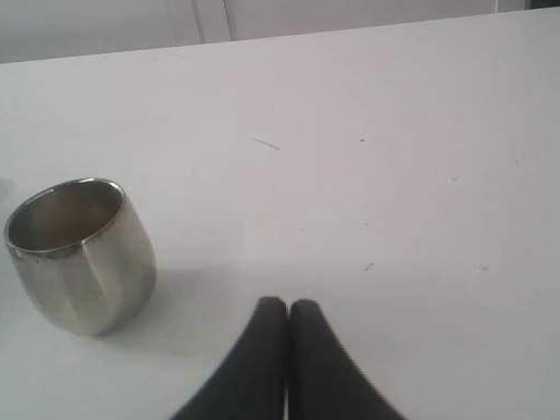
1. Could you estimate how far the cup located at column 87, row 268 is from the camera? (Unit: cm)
About 29.8 cm.
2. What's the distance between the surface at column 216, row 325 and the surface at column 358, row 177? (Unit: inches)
About 6.8 in.
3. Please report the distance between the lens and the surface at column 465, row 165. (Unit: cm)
About 42.5 cm.
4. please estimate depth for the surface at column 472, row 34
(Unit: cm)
About 62.5 cm.
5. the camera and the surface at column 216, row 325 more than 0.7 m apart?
No.
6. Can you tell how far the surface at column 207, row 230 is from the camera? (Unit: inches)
About 16.1 in.
